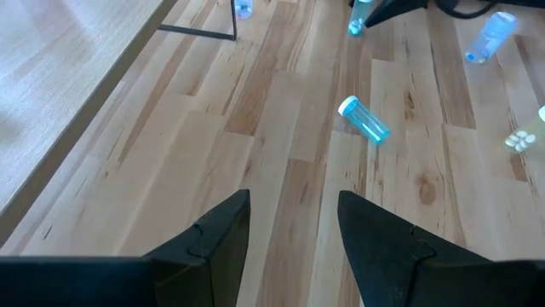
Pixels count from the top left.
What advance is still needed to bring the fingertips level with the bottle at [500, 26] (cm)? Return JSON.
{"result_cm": 30.0}
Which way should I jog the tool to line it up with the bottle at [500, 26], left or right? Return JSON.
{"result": "right"}
